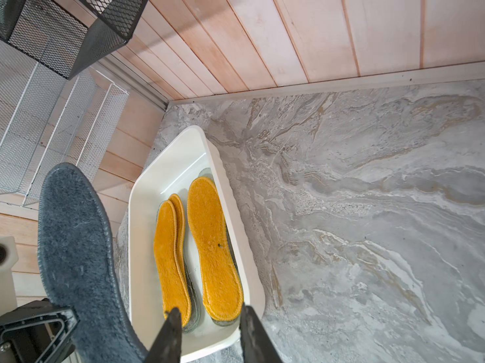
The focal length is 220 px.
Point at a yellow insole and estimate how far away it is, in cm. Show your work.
Position in the image: (222, 291)
Endpoints: (200, 176), (227, 321)
Size in the image = sqrt((227 - 200)**2 + (321 - 176)**2) = 147 px
True size ~ 23.2 cm
Distance = focal length * true size / size in the image = 220 * 23.2 / 147 = 34.7 cm
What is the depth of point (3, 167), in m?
0.474
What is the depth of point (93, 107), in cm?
57.7
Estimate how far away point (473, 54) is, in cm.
24.5
